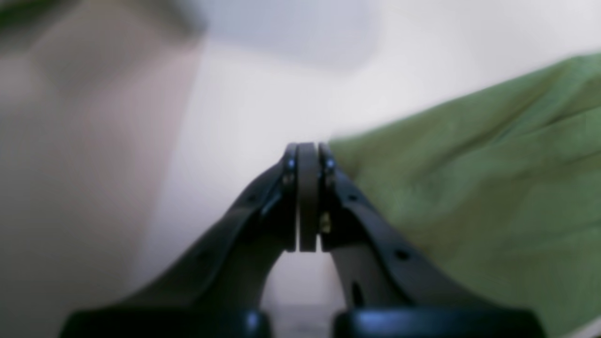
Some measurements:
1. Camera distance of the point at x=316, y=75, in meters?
0.24m
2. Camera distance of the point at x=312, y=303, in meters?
0.23m
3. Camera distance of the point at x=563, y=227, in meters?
0.22m
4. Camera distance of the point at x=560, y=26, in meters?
0.22m
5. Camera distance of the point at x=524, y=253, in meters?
0.22m
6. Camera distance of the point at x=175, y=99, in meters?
0.25m
